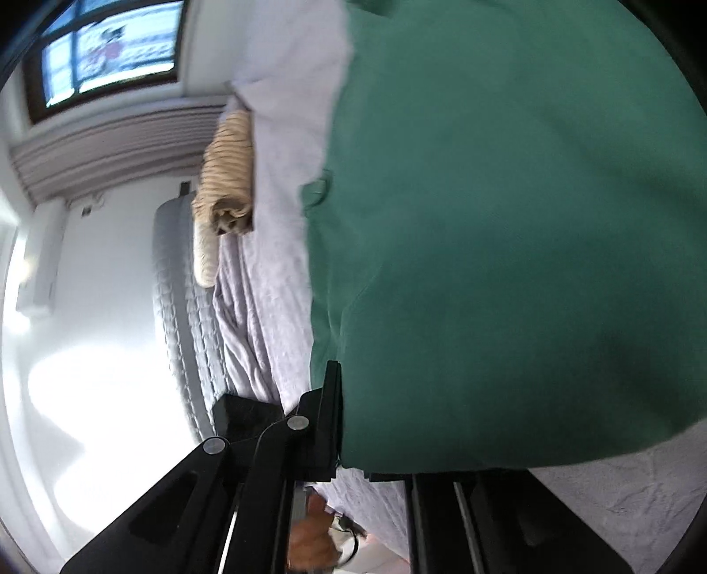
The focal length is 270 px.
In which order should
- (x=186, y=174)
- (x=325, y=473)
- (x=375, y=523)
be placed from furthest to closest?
(x=186, y=174) → (x=375, y=523) → (x=325, y=473)

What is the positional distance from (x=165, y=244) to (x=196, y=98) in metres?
0.916

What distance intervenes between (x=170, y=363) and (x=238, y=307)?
2.166 feet

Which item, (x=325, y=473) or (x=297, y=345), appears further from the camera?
(x=297, y=345)

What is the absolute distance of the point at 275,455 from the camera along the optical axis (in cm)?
6.8

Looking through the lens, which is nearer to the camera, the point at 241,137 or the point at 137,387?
the point at 241,137

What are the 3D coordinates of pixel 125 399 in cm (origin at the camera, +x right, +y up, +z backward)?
(-124.6, -55.9, -106.1)

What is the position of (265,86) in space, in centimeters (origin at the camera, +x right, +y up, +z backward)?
(-16.4, 42.1, -39.7)

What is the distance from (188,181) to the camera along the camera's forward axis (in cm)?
145.0

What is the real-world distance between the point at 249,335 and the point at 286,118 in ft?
2.029

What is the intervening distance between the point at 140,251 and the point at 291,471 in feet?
5.887

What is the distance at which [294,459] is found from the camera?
0.073 m

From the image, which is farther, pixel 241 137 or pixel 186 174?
pixel 186 174

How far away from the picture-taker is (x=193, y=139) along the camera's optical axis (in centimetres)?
131.2

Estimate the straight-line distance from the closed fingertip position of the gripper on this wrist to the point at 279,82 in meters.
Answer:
0.453

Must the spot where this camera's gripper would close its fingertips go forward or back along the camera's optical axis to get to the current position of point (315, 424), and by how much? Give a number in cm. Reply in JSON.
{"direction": "back", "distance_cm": 4.4}

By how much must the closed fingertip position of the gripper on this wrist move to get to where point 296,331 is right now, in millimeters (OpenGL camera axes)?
(-87, -16, -312)

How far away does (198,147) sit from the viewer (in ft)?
4.521

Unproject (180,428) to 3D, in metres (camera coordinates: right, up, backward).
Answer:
(-0.916, -0.703, -1.159)

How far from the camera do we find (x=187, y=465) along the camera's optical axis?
0.203 feet

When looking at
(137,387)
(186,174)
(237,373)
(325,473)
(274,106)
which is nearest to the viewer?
(325,473)

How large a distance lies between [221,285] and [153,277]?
650mm

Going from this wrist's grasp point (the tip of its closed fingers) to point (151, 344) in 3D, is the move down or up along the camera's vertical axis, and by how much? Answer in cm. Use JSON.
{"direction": "down", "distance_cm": 21.4}

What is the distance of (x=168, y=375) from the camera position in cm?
111.7

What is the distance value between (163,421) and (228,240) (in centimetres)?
110.9

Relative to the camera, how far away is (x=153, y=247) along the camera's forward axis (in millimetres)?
1230

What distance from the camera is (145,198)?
1364 millimetres
